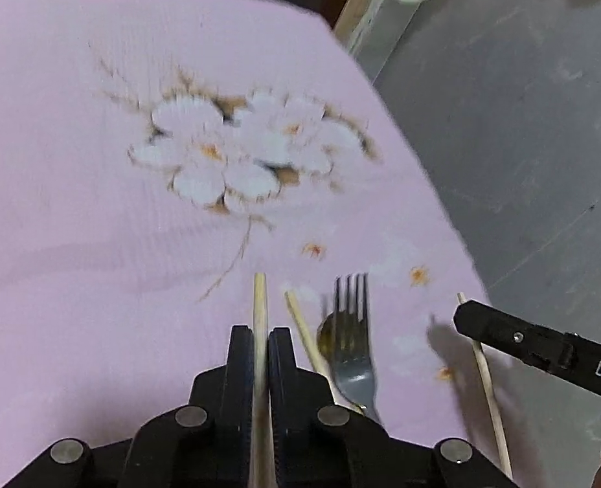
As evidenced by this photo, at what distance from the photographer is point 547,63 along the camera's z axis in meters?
0.56

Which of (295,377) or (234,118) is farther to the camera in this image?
(234,118)

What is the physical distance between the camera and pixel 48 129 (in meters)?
0.20

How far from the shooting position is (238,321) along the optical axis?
0.19 m

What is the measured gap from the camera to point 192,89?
10.85 inches

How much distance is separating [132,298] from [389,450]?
0.14m

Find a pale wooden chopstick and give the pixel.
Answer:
(261, 303)

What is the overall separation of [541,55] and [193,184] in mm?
678

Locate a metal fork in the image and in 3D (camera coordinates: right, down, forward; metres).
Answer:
(352, 342), at (0.028, 0.051, 0.203)

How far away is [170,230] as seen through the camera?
0.20 metres

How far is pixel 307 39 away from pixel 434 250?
0.824 ft

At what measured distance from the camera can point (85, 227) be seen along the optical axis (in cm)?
18.5

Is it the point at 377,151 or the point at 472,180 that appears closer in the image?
the point at 377,151

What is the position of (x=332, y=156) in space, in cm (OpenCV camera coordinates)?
(2.4, -6.4, 28.9)

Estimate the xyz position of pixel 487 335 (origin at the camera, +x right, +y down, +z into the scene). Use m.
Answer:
(0.097, 0.047, 0.186)

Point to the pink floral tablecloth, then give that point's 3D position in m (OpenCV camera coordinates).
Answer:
(5,188), at (-0.161, -0.031, 0.174)

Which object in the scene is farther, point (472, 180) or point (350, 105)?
point (472, 180)

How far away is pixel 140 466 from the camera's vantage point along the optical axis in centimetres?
6.0

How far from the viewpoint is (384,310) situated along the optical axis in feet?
0.74

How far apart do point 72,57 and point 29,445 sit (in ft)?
0.88
